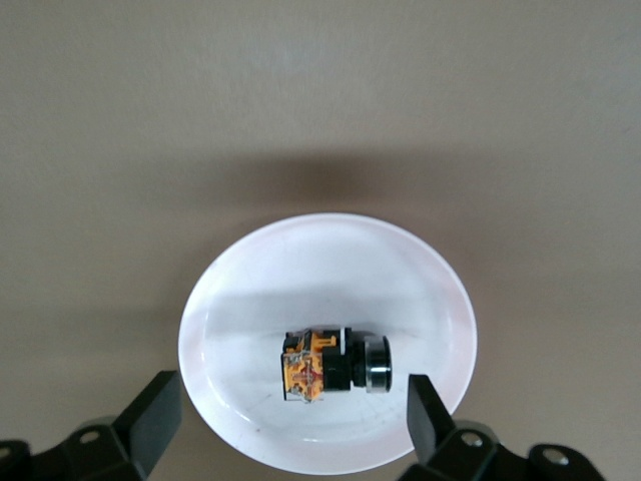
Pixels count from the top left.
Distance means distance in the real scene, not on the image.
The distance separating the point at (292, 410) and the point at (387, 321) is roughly 0.094 meters.
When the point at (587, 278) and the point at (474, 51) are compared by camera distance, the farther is the point at (587, 278).
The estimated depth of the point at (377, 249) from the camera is 0.238 meters.
